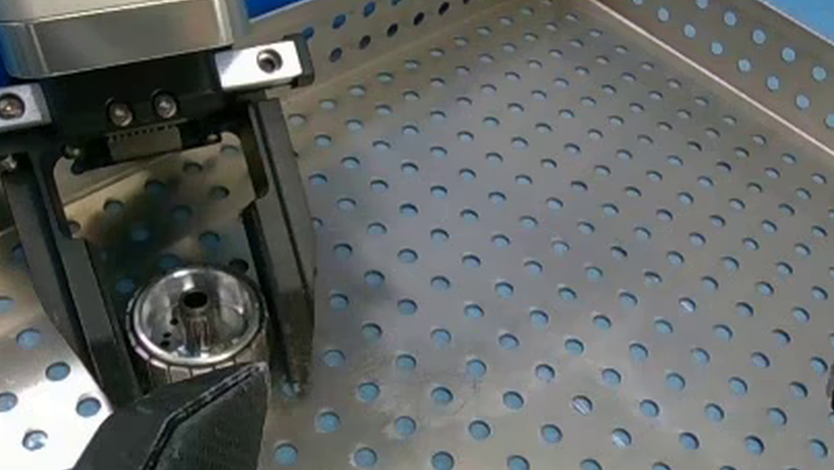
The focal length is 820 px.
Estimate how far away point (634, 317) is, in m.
0.266
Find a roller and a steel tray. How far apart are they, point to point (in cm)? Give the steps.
Roller: pixel (195, 321), depth ≈ 20.7 cm
Steel tray: pixel (669, 342), depth ≈ 26.2 cm
Gap across the image ≈ 13.5 cm
Depth gap = 26.2 − 20.7 = 5.5 cm
Distance = √(gap across the image² + depth gap²) = √(13.5² + 5.5²) = 14.6 cm
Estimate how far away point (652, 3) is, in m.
0.365
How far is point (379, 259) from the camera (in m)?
0.262
